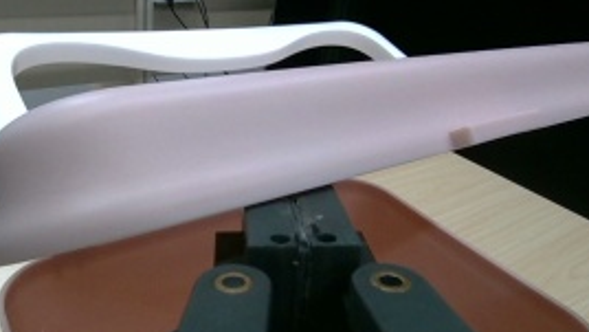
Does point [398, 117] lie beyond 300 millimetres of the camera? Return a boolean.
false

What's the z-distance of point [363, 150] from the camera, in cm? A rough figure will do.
11 centimetres

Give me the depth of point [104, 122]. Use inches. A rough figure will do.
3 inches

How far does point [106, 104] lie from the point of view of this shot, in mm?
79 millimetres

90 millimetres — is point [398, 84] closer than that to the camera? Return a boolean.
false

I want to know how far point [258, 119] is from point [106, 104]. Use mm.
29 millimetres

